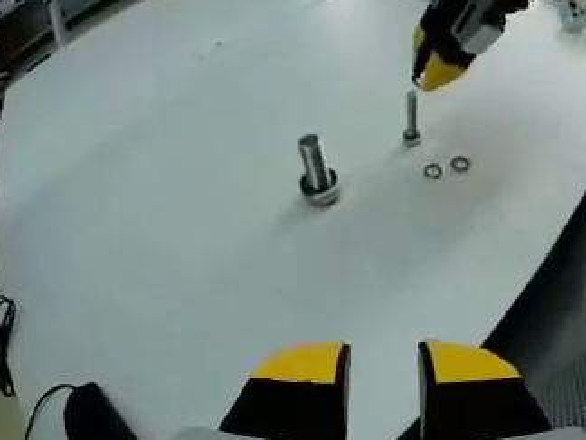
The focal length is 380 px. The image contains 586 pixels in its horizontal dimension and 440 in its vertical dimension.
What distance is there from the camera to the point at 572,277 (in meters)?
0.251

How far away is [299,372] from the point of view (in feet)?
0.308

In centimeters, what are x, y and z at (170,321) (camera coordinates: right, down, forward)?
(-11.0, 8.9, 31.9)

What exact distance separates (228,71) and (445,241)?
41.2 cm

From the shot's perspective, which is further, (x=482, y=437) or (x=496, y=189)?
(x=496, y=189)

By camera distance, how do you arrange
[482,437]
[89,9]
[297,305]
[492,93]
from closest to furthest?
[482,437], [297,305], [492,93], [89,9]

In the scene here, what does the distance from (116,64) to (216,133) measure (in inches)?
16.28

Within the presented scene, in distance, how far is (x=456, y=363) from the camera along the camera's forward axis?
0.284ft

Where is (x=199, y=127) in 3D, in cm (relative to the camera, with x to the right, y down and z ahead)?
(-12.3, -11.4, 47.3)

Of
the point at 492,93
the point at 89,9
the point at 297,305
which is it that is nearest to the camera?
the point at 297,305

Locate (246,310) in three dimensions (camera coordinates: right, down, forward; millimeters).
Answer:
(-40, 74, 309)

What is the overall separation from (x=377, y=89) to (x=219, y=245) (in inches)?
10.44

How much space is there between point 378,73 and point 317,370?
0.445 metres

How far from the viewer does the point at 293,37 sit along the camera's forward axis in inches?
22.67

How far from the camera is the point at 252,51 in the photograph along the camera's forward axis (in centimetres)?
57.1

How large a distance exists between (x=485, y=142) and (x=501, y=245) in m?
0.127

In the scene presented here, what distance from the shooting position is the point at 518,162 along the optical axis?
32.8 centimetres

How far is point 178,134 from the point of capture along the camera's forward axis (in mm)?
475

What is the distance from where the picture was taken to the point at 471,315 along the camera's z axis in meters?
0.259

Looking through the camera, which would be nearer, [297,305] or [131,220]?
[297,305]

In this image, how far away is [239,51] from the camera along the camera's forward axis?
0.582 metres

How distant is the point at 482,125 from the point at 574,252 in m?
0.174

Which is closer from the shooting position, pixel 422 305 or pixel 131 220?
pixel 422 305
